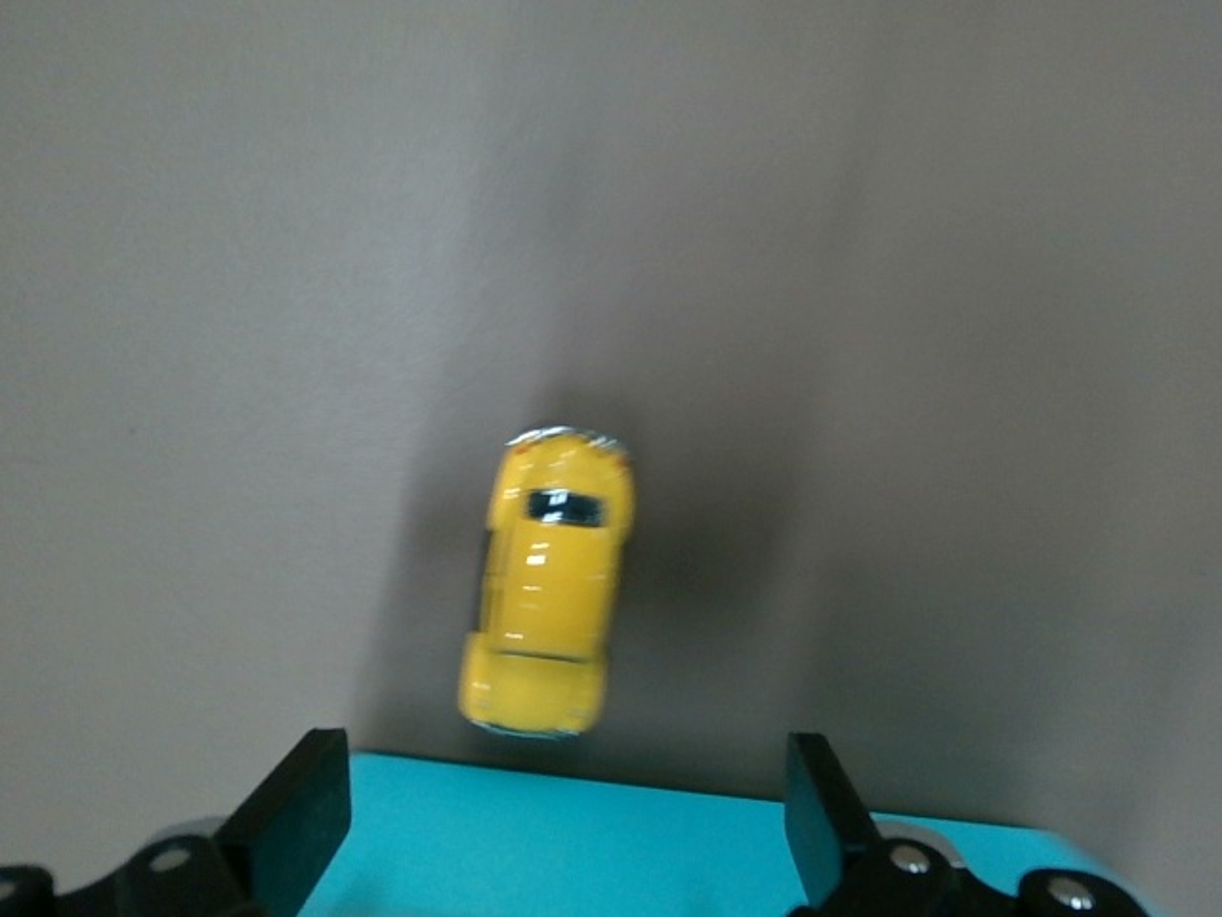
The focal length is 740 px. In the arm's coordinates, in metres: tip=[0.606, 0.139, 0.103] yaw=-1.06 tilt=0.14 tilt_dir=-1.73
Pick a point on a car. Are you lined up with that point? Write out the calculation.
Car: at (547, 583)
Where the gripper would land: (559, 630)
Gap right in the picture ≈ -0.003 m
Gap up in the picture ≈ 0.014 m
Picture right, in the arm's axes = (cos(yaw), sin(yaw)) = (cos(-1.06), sin(-1.06)) = (0.489, -0.872)
Picture up, in the arm's axes = (-sin(yaw), cos(yaw)) = (0.872, 0.489)
Move = gap right × picture right + gap up × picture up = -0.003 × (0.489, -0.872) + 0.014 × (0.872, 0.489) = (0.011, 0.009) m
New position = tip + move = (0.606, 0.139) + (0.011, 0.009) = (0.617, 0.148) m
Length of the move = √(0.011² + 0.009²) = 0.014 m
Lined up (within 0.02 m)? 0.014 < 0.02, so yes
